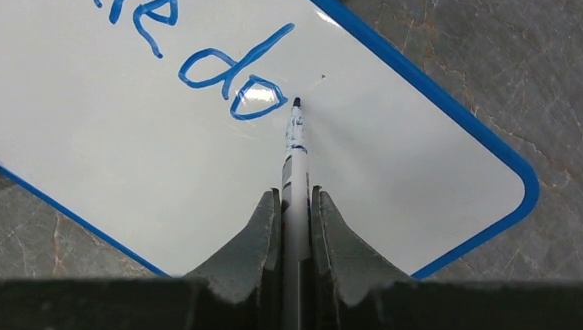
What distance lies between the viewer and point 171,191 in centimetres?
24.4

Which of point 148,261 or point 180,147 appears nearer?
point 180,147

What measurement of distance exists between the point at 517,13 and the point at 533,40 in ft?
0.089

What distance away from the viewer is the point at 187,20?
0.180 meters

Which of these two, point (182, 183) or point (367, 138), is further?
point (182, 183)

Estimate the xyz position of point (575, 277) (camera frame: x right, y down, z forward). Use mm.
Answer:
(254, 101, 380)

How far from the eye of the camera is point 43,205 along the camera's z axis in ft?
0.980

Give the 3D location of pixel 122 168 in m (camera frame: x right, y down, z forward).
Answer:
(-0.094, 0.002, 0.243)

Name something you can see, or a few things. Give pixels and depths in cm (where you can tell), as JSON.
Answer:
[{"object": "marker", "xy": [295, 145]}, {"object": "glossy whiteboard", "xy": [82, 140], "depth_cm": 23.7}]

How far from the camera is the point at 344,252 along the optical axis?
0.090m

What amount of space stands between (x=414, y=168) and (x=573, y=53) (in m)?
0.276

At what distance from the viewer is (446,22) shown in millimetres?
344

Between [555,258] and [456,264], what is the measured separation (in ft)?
0.318

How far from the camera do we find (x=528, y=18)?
1.169ft

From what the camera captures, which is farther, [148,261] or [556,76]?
[556,76]

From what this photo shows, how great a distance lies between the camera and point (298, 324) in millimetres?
89

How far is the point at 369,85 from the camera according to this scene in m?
0.176
